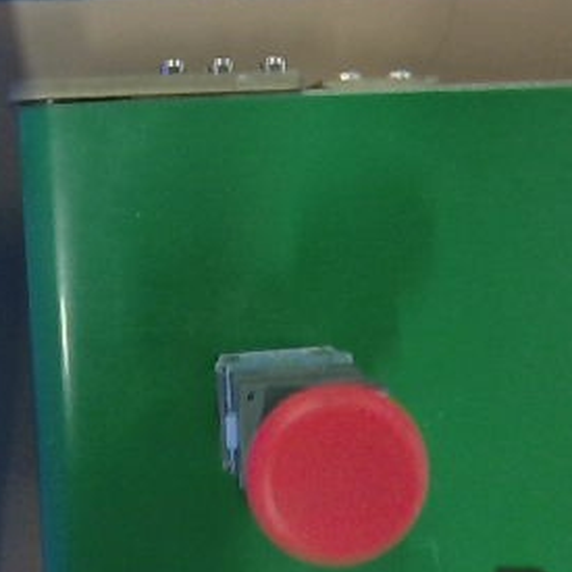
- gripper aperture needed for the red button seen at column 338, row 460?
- 3.8 centimeters.
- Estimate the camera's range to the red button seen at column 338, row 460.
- 20.5 centimeters.
